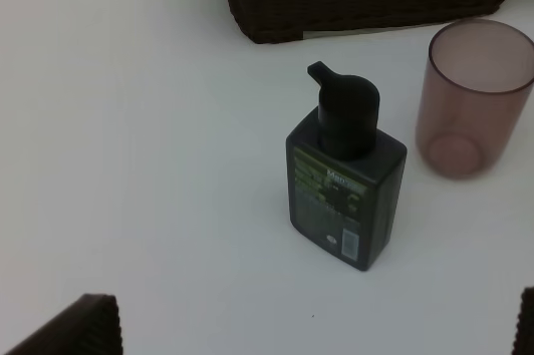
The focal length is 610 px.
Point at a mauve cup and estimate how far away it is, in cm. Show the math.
Position in the image: (486, 65)
Endpoints: (434, 169), (501, 23)
Size in pixels = sqrt((501 - 434)^2 + (169 - 23)^2) = 161 px
Real size ≈ 11.0 cm
Distance = focal length * real size / size in pixels = 610 * 11.0 / 161 = 41.7 cm
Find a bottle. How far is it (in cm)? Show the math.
Position in the image: (345, 165)
Endpoints: (287, 155), (400, 178)
Size in pixels = sqrt((400 - 287)^2 + (178 - 155)^2) = 115 px
Real size ≈ 6.5 cm
Distance = focal length * real size / size in pixels = 610 * 6.5 / 115 = 34.5 cm
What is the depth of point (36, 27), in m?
0.559
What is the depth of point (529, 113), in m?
0.481
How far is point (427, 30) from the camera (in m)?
0.548
